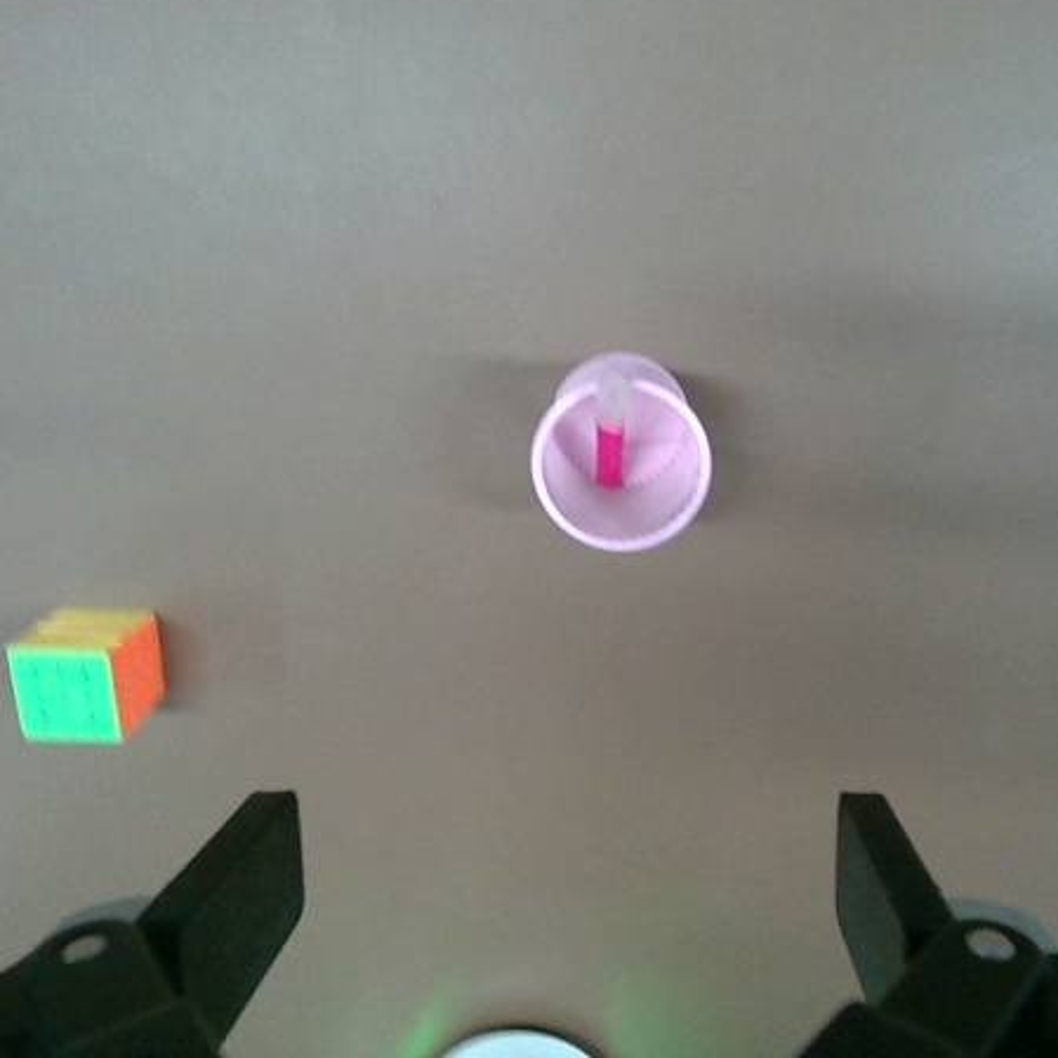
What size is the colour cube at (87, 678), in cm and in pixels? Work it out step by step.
True span ≈ 8.5 cm
Edge pixels: (87, 609), (87, 743)
Apparent span = 743 − 609 = 134 px
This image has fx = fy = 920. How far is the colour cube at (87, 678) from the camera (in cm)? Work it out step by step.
Depth = focal length × true span / apparent span = 920 × 8.5 / 134 = 58.4 cm
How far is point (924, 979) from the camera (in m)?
0.100
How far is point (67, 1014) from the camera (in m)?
0.093
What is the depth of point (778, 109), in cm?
50.1
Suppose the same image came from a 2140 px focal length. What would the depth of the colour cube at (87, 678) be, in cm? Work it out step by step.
Depth = focal length × true span / apparent span = 2140 × 8.5 / 134 = 135.7 cm
